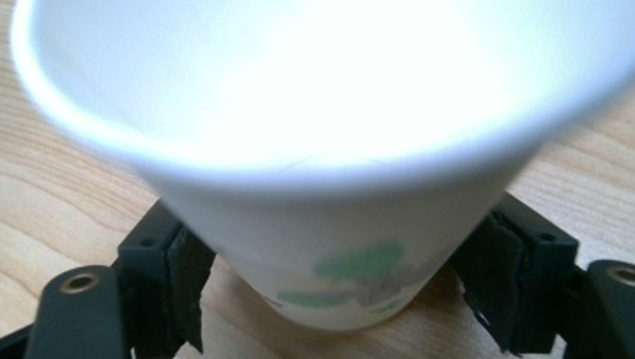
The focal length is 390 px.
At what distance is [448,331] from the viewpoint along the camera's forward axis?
99 millimetres

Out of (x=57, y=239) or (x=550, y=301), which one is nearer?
(x=550, y=301)

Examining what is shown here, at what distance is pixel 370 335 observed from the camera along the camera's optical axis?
0.325ft

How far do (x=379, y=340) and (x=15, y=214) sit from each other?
125 millimetres

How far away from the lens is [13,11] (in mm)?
186

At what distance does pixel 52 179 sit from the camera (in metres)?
0.131

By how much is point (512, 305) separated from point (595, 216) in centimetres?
6.1

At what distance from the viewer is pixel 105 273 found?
61mm

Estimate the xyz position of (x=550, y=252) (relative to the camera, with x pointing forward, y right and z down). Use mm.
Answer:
(66, 39, 12)

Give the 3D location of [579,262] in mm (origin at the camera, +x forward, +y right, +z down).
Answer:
(105, 69, 22)

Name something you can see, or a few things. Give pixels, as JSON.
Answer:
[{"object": "cup", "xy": [338, 137]}]

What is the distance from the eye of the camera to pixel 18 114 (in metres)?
0.148

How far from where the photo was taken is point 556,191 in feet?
0.383

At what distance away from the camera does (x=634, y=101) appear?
0.131 metres

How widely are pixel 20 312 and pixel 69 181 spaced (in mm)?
44

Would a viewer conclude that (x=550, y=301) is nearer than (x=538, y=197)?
Yes

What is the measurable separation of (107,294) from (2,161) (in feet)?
0.393

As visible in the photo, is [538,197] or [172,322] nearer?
[172,322]
